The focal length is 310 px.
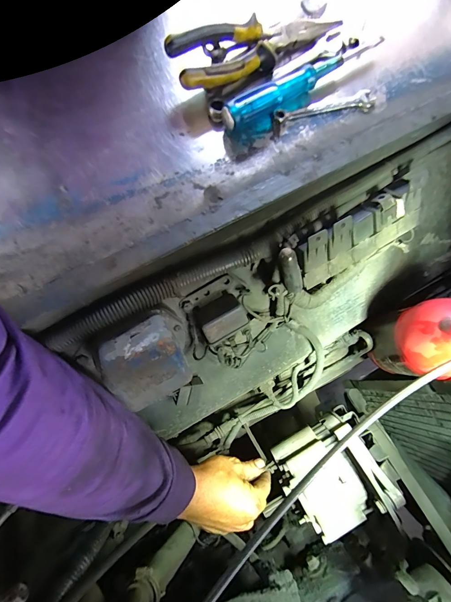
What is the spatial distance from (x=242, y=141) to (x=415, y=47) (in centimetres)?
24.1

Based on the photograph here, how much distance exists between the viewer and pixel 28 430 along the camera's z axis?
8.18 inches

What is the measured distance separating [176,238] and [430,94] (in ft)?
1.035

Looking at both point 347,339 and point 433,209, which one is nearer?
point 433,209

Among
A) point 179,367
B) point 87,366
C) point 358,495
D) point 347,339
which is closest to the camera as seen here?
point 179,367

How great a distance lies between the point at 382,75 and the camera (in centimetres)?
34.5

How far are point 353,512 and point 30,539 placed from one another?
0.401m

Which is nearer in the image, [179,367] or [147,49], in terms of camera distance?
[179,367]

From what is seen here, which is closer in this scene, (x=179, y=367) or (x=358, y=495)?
(x=179, y=367)

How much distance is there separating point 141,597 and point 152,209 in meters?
0.482

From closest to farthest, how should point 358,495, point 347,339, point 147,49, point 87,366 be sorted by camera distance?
1. point 87,366
2. point 147,49
3. point 358,495
4. point 347,339

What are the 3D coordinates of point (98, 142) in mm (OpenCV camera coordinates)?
(-124, -155, 308)

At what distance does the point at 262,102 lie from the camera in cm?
30.4

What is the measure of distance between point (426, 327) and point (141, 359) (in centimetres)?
29.5

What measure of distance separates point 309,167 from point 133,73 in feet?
0.706

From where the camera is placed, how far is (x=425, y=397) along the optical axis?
0.454 meters

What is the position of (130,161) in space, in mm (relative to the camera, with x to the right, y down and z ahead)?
(-91, -135, 304)

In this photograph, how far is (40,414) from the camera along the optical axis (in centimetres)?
21.6

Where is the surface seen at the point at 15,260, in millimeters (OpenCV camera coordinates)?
(-181, -35, 272)

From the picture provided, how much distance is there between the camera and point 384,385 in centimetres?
50.2

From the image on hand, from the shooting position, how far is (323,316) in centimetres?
42.6

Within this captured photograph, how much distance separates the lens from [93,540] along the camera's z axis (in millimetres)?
347

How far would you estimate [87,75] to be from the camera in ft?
1.101
